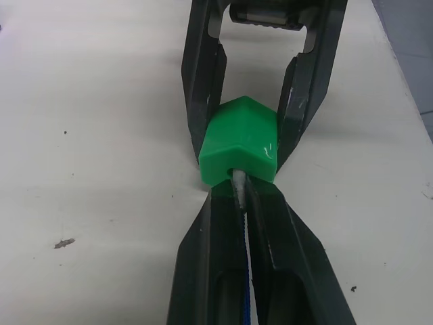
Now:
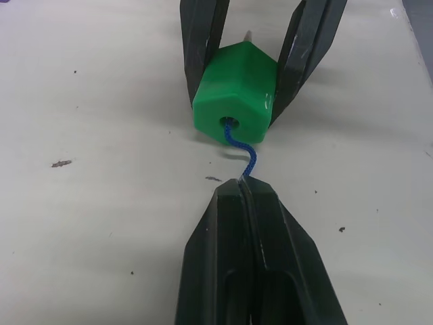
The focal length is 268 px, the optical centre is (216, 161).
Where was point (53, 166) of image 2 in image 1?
[55, 247]
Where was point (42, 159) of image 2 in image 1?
[42, 239]
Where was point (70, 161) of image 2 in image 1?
[74, 239]
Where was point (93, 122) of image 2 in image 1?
[92, 188]
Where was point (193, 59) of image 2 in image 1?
[196, 119]
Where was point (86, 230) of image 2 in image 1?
[104, 320]
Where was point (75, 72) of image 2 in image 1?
[63, 130]
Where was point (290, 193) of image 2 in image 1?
hidden
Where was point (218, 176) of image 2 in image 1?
hidden
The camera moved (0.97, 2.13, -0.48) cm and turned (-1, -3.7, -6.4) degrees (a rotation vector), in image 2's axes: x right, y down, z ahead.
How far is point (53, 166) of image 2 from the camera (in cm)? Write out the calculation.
Same point in image 1: (55, 247)
Lens distortion: small
Without the rotation = (55, 247) rotated by (1, 3.7, 6.4) degrees = (71, 222)
Shift in y = 222 - 166 = 56 px
Pixels from centre = 222 - 161 = 61 px
Depth = (focal length * move down - pixels from centre * move ahead) / shift = (268 * 2.13 - 61 * (-0.48)) / 56 = (570.84 - (-29.28)) / 56 = 600.12 / 56 = 10.7 cm
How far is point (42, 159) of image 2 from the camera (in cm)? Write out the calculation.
Same point in image 1: (42, 239)
Lens distortion: small
Without the rotation = (42, 239) rotated by (1, 3.7, 6.4) degrees = (59, 213)
Shift in y = 213 - 159 = 54 px
Pixels from centre = 213 - 161 = 52 px
Depth = (focal length * move down - pixels from centre * move ahead) / shift = (268 * 2.13 - 52 * (-0.48)) / 54 = (570.84 - (-24.96)) / 54 = 595.8 / 54 = 11.0 cm
